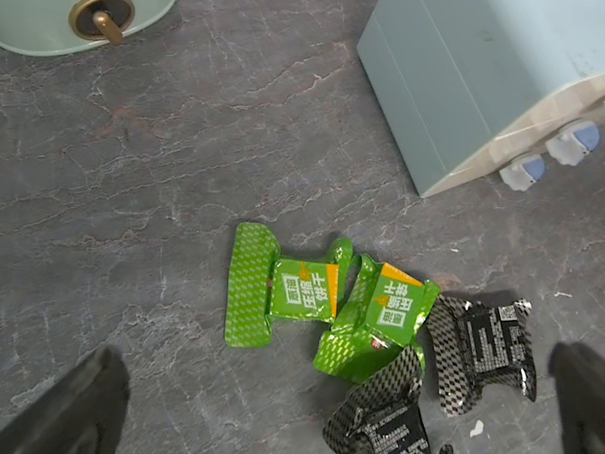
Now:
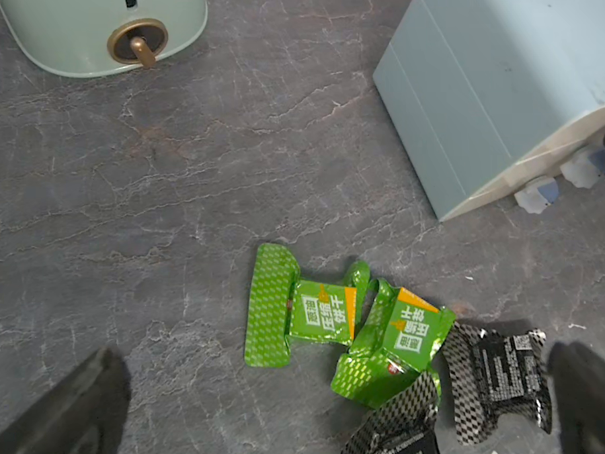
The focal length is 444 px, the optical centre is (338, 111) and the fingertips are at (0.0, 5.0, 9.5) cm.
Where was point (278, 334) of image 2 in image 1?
[258, 314]
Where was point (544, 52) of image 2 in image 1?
[527, 21]
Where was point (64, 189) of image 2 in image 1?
[32, 173]
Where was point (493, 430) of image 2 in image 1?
[478, 400]
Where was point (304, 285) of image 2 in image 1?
[284, 264]
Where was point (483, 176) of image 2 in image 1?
[463, 152]
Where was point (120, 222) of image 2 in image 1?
[92, 205]
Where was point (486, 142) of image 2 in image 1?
[466, 116]
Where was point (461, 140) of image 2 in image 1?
[442, 114]
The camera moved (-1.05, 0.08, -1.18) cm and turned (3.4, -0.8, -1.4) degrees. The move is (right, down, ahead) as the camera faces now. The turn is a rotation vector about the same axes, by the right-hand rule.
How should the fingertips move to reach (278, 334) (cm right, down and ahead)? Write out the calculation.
Same point in image 1: (258, 314)
Lens distortion: small
With the camera's turn undone = (258, 314) rotated by (-3.4, 0.8, 1.4) degrees = (257, 344)
Shift in x = 257 - 278 = -21 px
Pixels from centre = 257 - 338 = -81 px
Depth = (focal length × move right - pixels from centre × move ahead) / shift = (444 × (-1.05) - (-81) × (-1.18)) / (-21) = (-466.2 - 95.58) / (-21) = -561.78 / (-21) = 26.8 cm
Right of the camera ≈ -3.6 cm
Down from the camera ≈ 12.6 cm
Offset = (right, down, depth) - fingertips = (-3.6, 12.6, 26.8) - (0.0, 5.0, 9.5) = (-3.6, 7.6, 17.3) cm
Is that point where the fingertips would close? no
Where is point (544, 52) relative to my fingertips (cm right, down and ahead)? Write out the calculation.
Same point in image 1: (527, 21)
Lens distortion: small
With the camera's turn undone = (527, 21) rotated by (-3.4, 0.8, 1.4) degrees = (534, 52)
Shift in x = 534 - 544 = -10 px
Pixels from centre = 534 - 338 = 196 px
Depth = (focal length × move right - pixels from centre × move ahead) / shift = (444 × (-1.05) - 196 × (-1.18)) / (-10) = (-466.2 - (-231.28)) / (-10) = -234.92 / (-10) = 23.5 cm
Right of the camera ≈ 10.9 cm
Down from the camera ≈ -2.9 cm
Offset = (right, down, depth) - fingertips = (10.9, -2.9, 23.5) - (0.0, 5.0, 9.5) = (10.9, -7.9, 14.0) cm
Is that point where the fingertips would close? no
